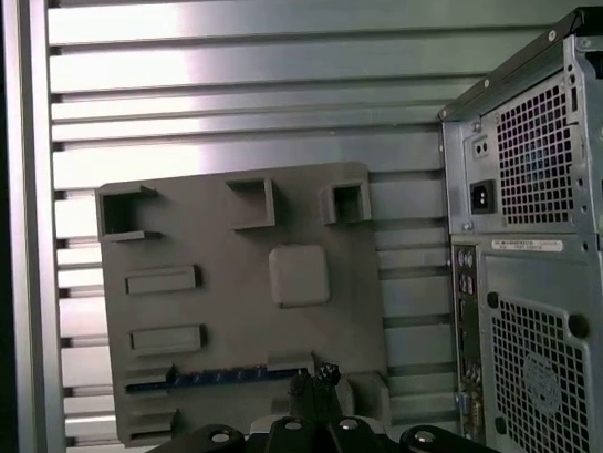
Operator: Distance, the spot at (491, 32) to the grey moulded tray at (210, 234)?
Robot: 291 mm
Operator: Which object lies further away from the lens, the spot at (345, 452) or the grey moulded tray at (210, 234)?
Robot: The grey moulded tray at (210, 234)
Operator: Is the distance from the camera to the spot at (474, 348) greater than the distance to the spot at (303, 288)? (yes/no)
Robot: Yes
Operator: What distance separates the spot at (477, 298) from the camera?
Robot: 314 mm
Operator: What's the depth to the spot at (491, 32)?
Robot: 372 mm
